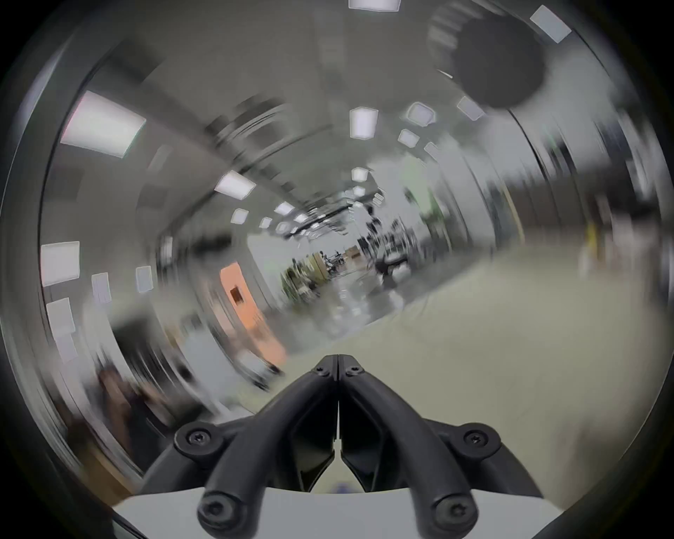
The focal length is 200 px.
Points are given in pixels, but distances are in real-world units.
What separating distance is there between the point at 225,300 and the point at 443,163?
776.8 cm

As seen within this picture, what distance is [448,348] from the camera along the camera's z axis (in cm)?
48.4

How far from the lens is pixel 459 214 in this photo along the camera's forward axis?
118.91 inches

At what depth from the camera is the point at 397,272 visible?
3.350 meters

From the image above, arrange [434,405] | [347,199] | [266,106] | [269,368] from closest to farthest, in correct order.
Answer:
[434,405], [269,368], [266,106], [347,199]

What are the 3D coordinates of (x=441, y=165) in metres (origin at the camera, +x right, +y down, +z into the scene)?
(1.745, -1.751, 2.752)

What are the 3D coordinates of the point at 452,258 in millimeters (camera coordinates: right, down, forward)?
(1827, -189, 2818)

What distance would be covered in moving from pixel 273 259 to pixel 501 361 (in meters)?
7.076

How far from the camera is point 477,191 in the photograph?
211.0 centimetres

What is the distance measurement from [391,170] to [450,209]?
3.227 meters

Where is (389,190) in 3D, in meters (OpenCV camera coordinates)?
(1.650, -2.544, 5.894)

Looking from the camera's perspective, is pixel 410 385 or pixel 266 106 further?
pixel 266 106

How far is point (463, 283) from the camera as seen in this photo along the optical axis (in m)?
0.810

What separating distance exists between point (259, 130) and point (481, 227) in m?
3.854

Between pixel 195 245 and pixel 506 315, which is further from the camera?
pixel 195 245

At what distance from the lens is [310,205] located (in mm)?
6777

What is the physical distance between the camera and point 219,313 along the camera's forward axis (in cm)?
650.0

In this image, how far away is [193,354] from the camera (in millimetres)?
1792

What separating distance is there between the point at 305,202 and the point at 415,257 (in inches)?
174.56

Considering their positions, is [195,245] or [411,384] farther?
[195,245]

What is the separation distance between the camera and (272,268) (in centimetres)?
687.9

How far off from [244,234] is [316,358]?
7021 millimetres

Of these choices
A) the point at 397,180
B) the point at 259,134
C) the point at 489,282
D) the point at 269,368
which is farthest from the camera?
the point at 397,180
